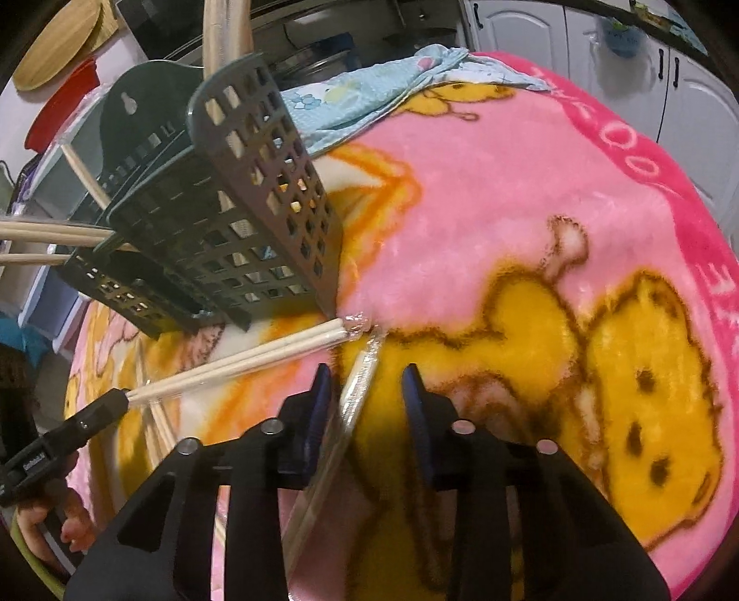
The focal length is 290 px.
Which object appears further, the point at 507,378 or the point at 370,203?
the point at 370,203

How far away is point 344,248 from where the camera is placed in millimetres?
167

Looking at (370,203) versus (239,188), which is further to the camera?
(370,203)

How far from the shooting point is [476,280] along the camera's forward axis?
127 mm

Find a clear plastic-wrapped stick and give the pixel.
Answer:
(356, 393)

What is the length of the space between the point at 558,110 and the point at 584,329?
230 millimetres

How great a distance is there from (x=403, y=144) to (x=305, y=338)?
0.569ft

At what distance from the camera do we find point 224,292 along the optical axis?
0.434 feet

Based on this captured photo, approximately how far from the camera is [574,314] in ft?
0.351

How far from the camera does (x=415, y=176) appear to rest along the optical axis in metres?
0.181

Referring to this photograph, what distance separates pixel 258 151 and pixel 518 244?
0.123 metres

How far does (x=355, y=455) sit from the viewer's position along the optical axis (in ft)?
0.358

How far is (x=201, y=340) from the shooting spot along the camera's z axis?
0.553 ft

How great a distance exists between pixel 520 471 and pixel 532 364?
56mm

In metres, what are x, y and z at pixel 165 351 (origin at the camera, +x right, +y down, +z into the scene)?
(-0.155, 0.037, 0.176)

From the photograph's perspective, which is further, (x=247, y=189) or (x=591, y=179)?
(x=591, y=179)

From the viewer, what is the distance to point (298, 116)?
26.2cm

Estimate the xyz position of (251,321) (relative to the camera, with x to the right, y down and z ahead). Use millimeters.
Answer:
(-69, 11, 161)
